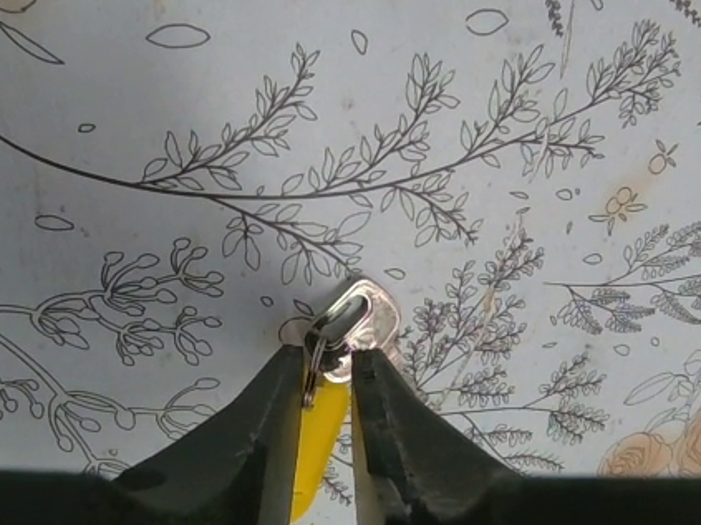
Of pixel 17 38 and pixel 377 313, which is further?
pixel 377 313

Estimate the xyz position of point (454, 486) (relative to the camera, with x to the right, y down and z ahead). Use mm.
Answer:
(12, 25, 72)

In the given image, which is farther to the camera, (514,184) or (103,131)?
(514,184)

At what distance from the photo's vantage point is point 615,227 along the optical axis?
178mm

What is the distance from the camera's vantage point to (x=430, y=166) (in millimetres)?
150

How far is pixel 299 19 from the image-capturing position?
12.7cm

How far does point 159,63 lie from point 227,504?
88 mm

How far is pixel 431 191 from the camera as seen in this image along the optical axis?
0.499 ft

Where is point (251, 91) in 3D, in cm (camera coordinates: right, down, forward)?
(-2.0, -3.4, 12.9)

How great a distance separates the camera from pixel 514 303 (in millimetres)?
174

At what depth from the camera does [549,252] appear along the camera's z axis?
17.2cm

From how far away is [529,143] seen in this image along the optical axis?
6.21 inches

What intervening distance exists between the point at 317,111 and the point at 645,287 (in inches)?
4.57

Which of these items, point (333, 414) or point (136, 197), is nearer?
point (136, 197)

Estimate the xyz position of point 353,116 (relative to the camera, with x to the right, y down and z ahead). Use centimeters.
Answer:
(0.1, -3.1, 13.8)

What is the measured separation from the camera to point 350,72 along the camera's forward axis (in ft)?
0.442

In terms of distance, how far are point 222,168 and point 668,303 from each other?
144 mm

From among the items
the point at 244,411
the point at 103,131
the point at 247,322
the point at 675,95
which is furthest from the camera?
the point at 675,95

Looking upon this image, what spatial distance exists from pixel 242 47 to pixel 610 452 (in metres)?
0.174

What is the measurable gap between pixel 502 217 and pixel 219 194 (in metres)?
0.071

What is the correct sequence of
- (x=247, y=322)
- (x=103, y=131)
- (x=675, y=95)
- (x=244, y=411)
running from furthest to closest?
(x=675, y=95), (x=247, y=322), (x=103, y=131), (x=244, y=411)

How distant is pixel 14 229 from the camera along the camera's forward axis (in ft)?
0.396
